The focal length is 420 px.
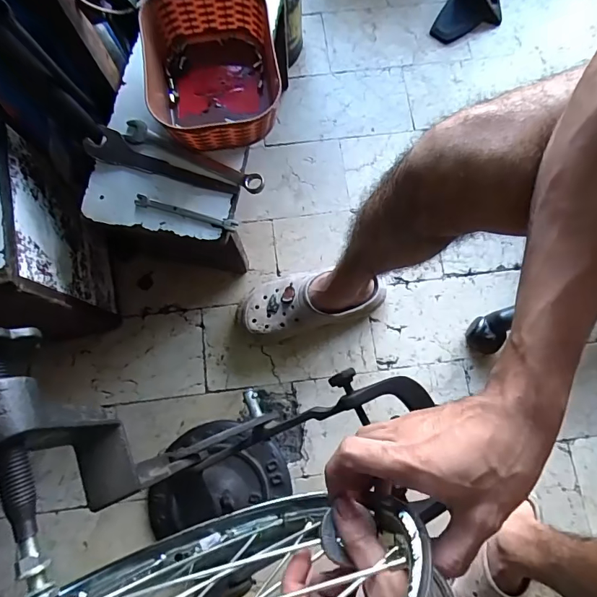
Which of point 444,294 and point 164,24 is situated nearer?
point 164,24

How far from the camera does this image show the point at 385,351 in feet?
2.432

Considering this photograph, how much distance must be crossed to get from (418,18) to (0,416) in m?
1.017

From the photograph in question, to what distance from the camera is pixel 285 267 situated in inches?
30.47

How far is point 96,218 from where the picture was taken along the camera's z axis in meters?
0.538

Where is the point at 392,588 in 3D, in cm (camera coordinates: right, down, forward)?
(5.6, 17.2, 25.5)

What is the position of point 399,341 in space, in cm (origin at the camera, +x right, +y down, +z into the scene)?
(18.0, 7.7, 74.6)

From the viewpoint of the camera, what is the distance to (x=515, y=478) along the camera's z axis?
0.250m

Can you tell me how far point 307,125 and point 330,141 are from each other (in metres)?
0.057

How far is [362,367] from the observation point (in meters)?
0.736

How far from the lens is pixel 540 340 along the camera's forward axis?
252mm

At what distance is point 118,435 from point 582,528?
0.737 metres

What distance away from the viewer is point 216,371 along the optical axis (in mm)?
735

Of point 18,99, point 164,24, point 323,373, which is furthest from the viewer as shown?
point 323,373

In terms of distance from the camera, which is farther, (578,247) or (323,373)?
(323,373)

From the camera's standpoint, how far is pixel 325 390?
72.3cm

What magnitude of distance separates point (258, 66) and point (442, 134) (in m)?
0.391

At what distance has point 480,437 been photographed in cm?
25.8

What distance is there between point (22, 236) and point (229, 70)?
0.343 meters

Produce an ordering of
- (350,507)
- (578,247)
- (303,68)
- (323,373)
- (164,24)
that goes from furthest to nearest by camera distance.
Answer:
(303,68), (323,373), (164,24), (350,507), (578,247)

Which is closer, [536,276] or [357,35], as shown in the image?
[536,276]

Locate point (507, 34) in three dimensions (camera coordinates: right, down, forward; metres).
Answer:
(0.450, -0.567, 0.877)

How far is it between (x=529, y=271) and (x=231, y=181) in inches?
15.43
